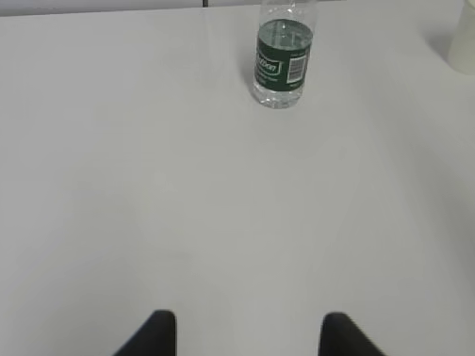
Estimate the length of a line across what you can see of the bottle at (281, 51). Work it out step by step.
Actual size ≈ 5.1 cm
Opposite edges: (257, 49), (308, 55)
Size in pixels = √((308 - 257)² + (55 - 49)²) = 51 px
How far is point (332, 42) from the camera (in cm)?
60.4
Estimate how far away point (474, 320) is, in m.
0.364
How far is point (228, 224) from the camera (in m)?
0.411
